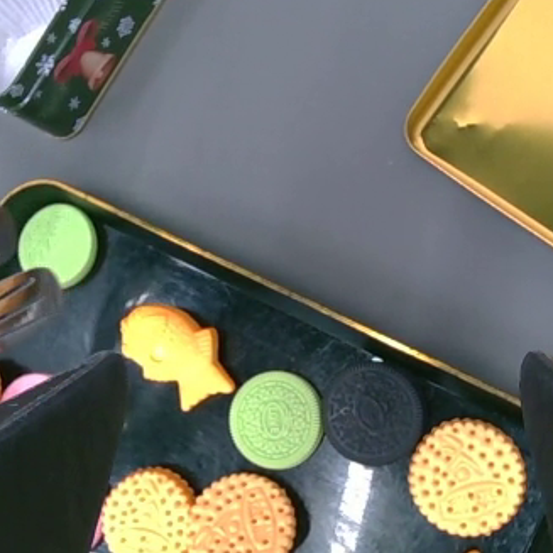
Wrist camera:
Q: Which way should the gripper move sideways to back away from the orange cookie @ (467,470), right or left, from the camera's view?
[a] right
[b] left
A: b
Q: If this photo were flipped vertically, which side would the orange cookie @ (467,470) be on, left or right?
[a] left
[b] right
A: b
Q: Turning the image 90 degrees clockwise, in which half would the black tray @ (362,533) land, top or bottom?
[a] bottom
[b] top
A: a
